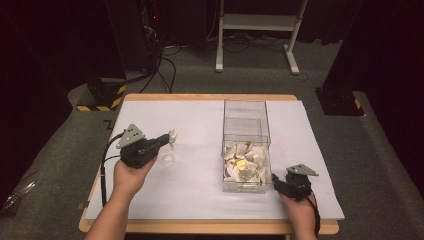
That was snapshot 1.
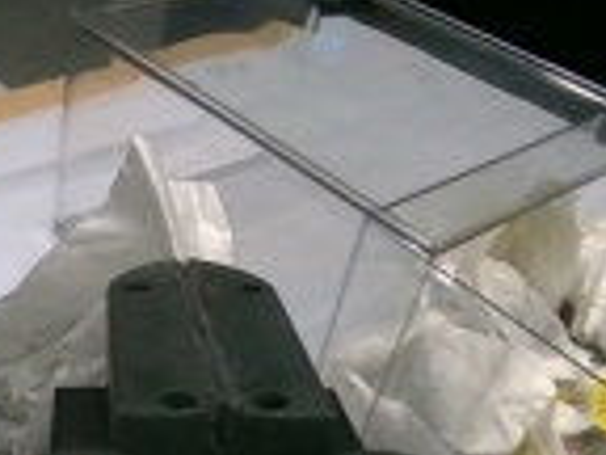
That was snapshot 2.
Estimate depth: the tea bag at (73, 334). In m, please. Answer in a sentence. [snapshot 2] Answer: The camera is 0.136 meters from the tea bag at (73, 334).
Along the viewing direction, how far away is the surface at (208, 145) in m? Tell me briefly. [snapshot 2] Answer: Somewhere near 0.336 meters.
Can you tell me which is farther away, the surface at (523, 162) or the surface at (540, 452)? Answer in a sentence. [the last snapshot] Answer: The more distant is the surface at (523, 162).
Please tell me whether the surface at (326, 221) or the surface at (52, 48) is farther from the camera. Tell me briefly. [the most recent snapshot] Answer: The surface at (52, 48), I'd say.
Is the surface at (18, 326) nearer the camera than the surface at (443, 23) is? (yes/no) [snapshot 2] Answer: yes
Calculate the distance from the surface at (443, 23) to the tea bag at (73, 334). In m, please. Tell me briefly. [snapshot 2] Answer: Around 0.330 meters.
